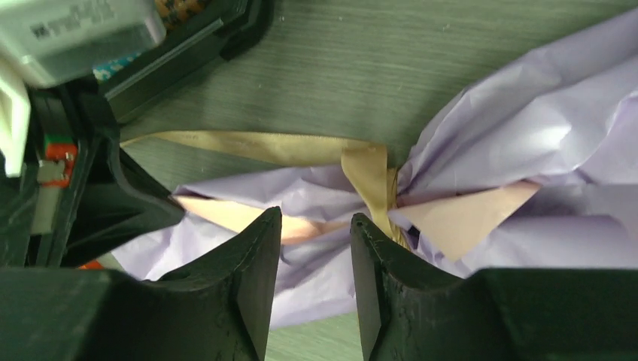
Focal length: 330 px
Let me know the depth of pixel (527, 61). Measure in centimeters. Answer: 16.0cm
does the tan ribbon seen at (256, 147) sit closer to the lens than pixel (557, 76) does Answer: no
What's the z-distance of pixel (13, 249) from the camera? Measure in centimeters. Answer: 11.9cm
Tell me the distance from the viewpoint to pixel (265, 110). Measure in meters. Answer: 0.255m
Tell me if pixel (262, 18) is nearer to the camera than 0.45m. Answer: yes
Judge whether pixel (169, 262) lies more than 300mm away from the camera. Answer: no
